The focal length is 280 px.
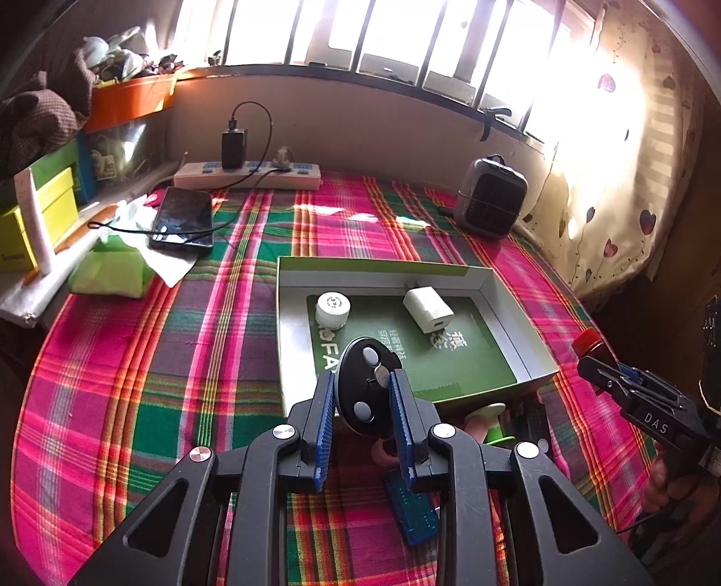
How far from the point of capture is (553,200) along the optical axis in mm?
547

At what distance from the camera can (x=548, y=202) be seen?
554mm

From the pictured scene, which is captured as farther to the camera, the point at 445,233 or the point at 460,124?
the point at 460,124

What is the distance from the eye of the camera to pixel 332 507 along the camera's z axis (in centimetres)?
13.3

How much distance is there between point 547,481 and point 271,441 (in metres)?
0.08

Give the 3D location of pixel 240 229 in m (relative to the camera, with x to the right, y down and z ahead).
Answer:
(-0.144, -0.094, 0.307)

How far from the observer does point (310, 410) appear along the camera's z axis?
8.8 cm

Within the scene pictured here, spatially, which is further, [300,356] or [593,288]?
[593,288]

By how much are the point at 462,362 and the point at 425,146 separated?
1.608 feet

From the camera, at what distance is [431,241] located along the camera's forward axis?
15.13 inches

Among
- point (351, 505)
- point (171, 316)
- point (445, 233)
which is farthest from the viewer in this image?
point (445, 233)

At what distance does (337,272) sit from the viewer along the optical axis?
0.836ft

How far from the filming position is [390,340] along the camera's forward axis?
23.5cm

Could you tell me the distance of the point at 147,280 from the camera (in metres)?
0.20

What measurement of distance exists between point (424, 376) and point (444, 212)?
0.36 m

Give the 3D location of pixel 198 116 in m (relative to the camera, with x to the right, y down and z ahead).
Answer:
(-0.339, -0.400, 0.411)

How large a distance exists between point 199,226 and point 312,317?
0.18 metres

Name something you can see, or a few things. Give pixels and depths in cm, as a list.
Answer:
- plaid cloth (180, 360): 17.6 cm
